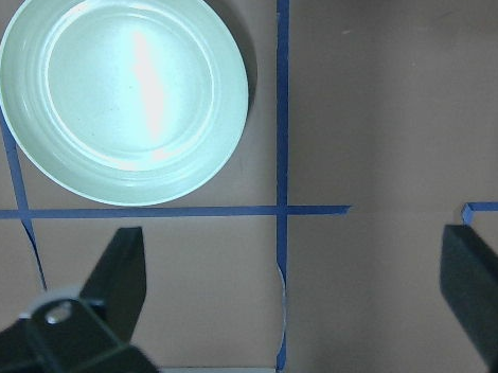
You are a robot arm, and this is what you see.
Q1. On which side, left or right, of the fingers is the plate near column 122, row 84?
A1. Left

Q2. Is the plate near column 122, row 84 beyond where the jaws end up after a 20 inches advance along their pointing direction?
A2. Nope

